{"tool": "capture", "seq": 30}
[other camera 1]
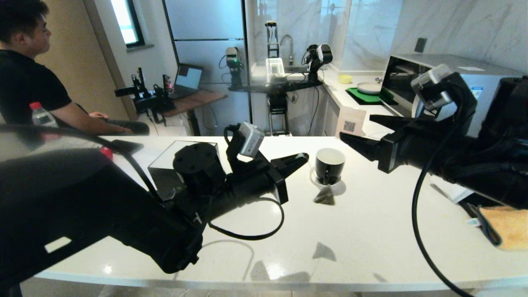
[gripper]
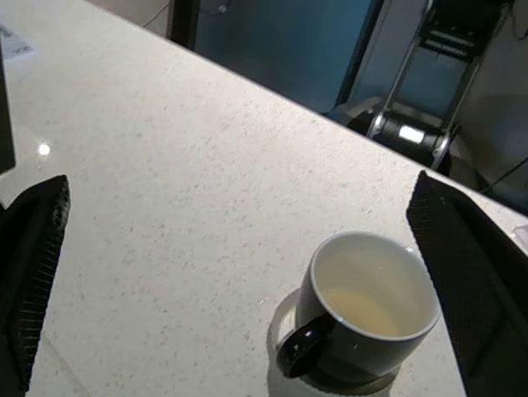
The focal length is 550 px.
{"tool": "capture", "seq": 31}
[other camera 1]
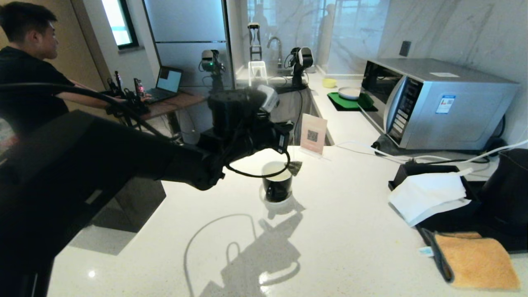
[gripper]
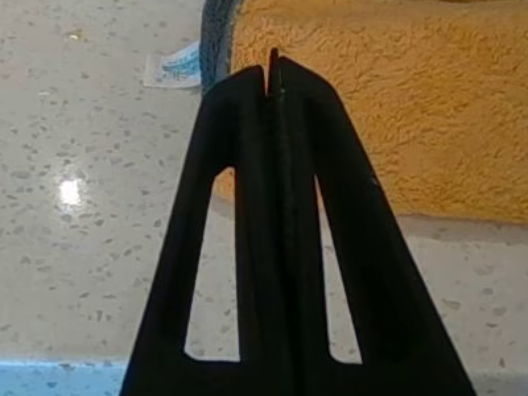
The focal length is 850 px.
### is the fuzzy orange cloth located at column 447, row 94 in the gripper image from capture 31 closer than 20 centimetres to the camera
no

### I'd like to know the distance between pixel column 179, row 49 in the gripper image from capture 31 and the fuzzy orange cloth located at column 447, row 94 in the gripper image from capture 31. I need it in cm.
10.5 centimetres

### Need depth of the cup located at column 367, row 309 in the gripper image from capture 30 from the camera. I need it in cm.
40.2 centimetres

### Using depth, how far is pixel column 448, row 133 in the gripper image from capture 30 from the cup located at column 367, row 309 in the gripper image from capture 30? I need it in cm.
100.9 centimetres

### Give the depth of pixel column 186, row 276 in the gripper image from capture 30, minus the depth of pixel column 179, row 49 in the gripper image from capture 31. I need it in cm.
12.5 centimetres

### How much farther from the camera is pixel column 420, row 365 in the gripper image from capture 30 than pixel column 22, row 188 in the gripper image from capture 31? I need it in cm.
16.2 centimetres

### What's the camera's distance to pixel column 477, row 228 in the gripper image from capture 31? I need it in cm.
27.6 centimetres

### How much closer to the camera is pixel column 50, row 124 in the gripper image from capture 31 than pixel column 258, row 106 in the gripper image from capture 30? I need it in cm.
35.2 centimetres

